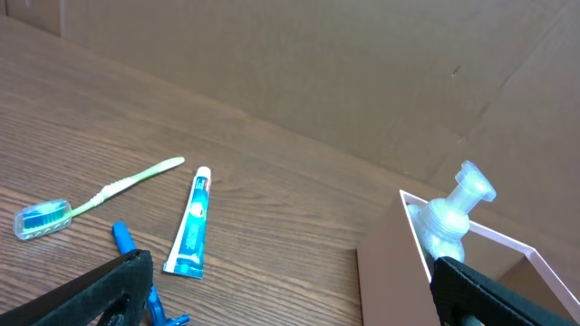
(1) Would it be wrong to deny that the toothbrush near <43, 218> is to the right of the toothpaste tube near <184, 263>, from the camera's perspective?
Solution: no
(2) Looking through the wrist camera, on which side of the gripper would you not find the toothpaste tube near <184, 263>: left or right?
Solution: right
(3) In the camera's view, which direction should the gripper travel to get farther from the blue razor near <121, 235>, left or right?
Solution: right
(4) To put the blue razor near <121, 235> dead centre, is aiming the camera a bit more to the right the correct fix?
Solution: no
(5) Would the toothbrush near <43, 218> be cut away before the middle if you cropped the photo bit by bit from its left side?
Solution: yes
